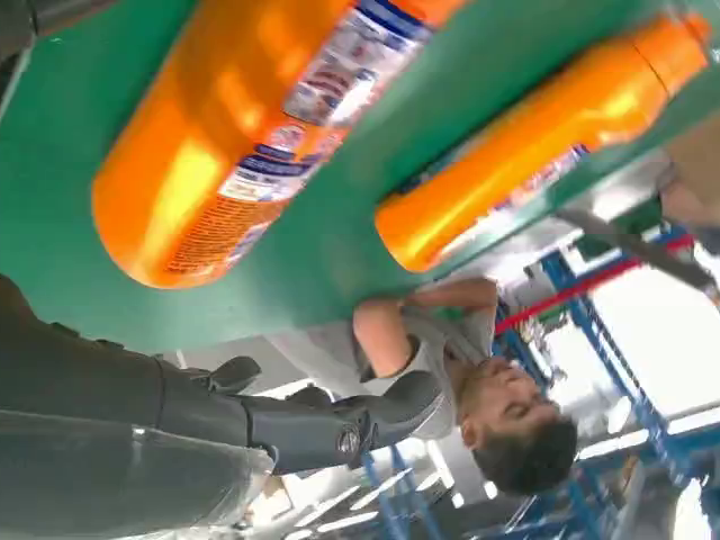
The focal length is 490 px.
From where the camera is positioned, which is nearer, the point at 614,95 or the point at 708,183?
the point at 614,95

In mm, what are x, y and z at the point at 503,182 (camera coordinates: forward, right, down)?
(395, 112, -69)

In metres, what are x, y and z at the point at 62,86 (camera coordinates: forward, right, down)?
(0.199, -0.129, -0.080)

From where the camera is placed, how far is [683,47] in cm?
35.0

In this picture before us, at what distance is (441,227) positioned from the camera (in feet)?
1.400

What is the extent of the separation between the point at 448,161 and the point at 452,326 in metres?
0.744

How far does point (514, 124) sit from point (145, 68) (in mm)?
277

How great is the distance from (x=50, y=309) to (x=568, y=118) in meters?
0.432

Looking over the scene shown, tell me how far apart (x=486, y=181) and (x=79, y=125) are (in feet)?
0.959

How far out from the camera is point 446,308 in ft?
3.726

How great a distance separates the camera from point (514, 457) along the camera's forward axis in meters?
0.864

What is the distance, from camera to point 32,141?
218 millimetres

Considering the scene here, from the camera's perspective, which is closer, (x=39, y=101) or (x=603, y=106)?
(x=39, y=101)

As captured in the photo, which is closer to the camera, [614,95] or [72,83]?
[72,83]

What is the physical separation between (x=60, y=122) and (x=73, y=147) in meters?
0.021

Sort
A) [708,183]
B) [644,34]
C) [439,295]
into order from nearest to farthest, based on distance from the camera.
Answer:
[644,34] → [708,183] → [439,295]

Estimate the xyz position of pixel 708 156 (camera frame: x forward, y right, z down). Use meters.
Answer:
(0.752, 0.506, -0.165)

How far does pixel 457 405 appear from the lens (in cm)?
95.6

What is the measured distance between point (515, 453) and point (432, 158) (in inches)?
24.97

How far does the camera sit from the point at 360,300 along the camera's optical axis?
840 mm

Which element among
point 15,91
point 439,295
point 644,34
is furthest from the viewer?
point 439,295

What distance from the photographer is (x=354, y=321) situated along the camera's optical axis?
2.930 feet

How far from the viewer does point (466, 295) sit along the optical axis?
1.155 meters
